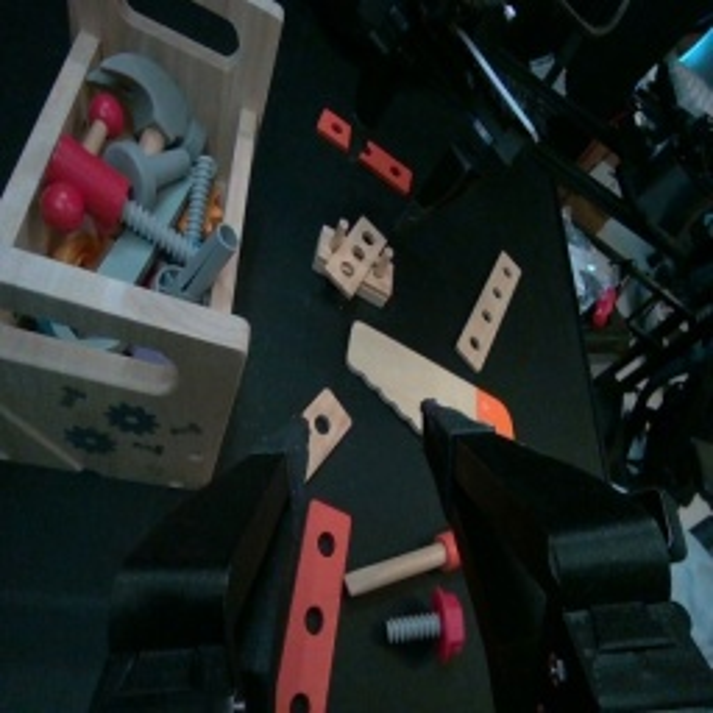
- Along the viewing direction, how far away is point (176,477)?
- 248 mm
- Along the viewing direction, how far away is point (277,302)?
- 341 mm
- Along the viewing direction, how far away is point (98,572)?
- 227 mm
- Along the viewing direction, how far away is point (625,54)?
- 677 mm
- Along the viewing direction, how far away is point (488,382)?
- 407 mm
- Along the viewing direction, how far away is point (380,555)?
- 297 mm
